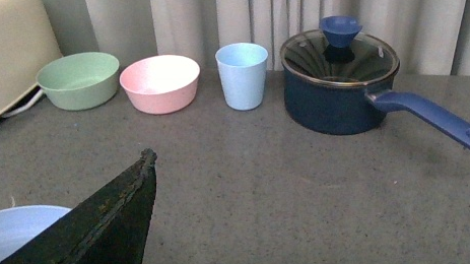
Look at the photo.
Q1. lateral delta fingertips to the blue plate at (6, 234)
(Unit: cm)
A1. 27.5 left

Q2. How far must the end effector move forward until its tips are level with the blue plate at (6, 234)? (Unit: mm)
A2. 179

